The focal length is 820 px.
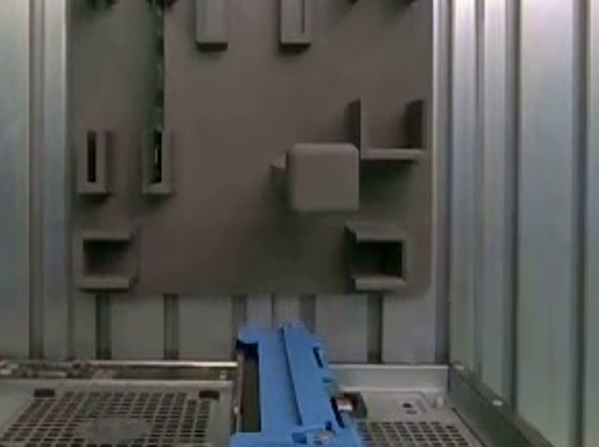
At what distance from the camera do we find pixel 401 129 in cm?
46.9

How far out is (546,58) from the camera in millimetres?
485

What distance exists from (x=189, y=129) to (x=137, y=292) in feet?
0.32

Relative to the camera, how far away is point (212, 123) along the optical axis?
18.17 inches

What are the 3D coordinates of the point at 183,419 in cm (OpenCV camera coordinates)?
(-5.3, 8.8, 37.2)

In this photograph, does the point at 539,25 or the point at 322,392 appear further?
the point at 539,25

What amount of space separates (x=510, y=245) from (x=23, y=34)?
1.020ft

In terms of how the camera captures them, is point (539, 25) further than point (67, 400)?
Yes

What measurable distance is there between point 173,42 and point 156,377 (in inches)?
7.31

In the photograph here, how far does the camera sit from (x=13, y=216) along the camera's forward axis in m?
0.47

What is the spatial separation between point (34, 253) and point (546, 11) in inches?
13.05

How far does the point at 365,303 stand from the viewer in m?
0.48

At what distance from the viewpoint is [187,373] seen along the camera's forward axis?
0.45 metres

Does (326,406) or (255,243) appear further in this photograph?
(255,243)

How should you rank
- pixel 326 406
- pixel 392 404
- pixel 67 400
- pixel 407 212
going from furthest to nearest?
pixel 407 212, pixel 392 404, pixel 67 400, pixel 326 406

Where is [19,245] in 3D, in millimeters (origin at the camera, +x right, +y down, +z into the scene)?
(-164, 13, 471)

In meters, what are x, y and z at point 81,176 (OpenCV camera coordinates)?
(-0.120, -0.026, 0.443)

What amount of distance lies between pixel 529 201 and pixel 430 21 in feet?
0.40

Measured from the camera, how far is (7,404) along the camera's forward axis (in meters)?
0.39

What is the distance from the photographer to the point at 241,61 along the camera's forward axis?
460 millimetres

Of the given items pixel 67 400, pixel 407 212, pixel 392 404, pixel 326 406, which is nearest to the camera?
pixel 326 406

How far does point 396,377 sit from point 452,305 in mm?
55

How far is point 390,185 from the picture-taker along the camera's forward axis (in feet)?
1.55
